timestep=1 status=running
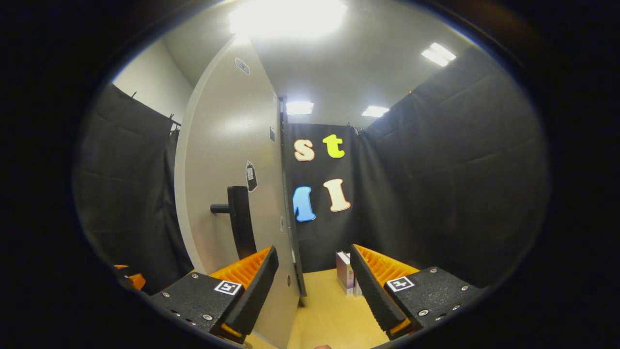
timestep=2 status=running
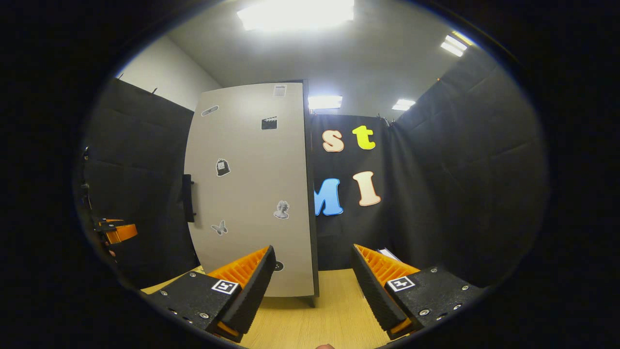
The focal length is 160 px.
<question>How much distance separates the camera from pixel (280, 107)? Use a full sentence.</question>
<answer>Measured from the camera, pixel (280, 107) is 394 millimeters away.</answer>
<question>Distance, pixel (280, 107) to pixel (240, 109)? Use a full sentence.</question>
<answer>Measured point to point, pixel (280, 107) and pixel (240, 109) are 121 millimeters apart.</answer>
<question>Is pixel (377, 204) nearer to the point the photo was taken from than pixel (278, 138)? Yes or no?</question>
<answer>No.</answer>
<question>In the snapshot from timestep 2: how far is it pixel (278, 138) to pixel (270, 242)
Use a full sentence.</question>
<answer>As the crow flies, pixel (278, 138) to pixel (270, 242) is 307 millimeters.</answer>
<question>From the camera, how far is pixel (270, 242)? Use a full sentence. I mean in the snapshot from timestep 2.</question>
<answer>Pixel (270, 242) lies at roughly 357 millimeters from the camera.</answer>
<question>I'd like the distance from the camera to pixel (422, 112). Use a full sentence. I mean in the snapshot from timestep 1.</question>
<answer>Pixel (422, 112) is at a depth of 662 millimeters.</answer>
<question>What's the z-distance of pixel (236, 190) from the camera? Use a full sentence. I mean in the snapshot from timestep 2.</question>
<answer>Looking through the camera, pixel (236, 190) is about 360 millimeters away.</answer>
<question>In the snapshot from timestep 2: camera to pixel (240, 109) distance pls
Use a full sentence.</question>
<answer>Relative to the camera, pixel (240, 109) sits at a depth of 379 millimeters.</answer>
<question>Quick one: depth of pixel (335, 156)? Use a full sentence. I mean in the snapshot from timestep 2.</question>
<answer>The depth at pixel (335, 156) is 1175 millimeters.</answer>
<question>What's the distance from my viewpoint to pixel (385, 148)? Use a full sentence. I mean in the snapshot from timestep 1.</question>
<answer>The camera's distance to pixel (385, 148) comes out to 1058 millimeters.</answer>
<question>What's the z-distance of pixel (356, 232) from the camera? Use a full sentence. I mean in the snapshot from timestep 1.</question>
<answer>Relative to the camera, pixel (356, 232) sits at a depth of 1109 millimeters.</answer>
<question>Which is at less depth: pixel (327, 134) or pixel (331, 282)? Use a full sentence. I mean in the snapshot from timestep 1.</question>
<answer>Of the two, pixel (327, 134) and pixel (331, 282), the one nearest the camera is pixel (331, 282).</answer>
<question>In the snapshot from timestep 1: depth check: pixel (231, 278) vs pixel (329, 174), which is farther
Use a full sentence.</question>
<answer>Seen from the camera, of pixel (231, 278) and pixel (329, 174) the further one is pixel (329, 174).</answer>
